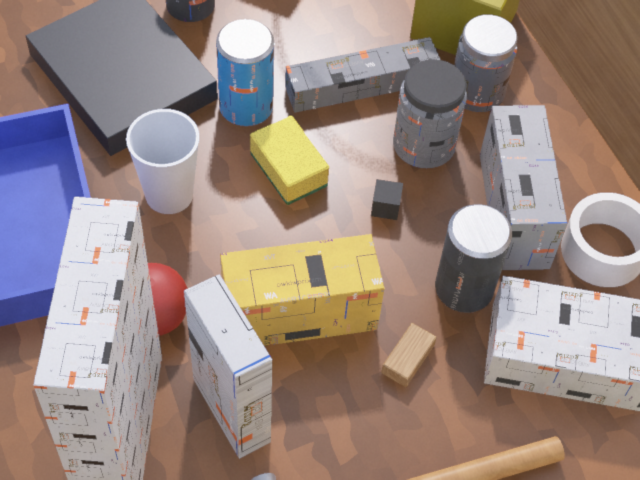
the block at (408,354) / the cube at (386,199) distance (m) = 0.19
distance the surface at (440,33) to the can at (245,72) (m) = 0.28
range to the block at (408,354) (m) = 1.27
the surface at (303,280) depth (from camera) (m) = 1.23
depth reading for the jar at (486,60) (m) = 1.39
camera-to-cube at (386,199) distance (m) = 1.36
the jar at (486,60) distance from the surface at (536,161) (m) = 0.15
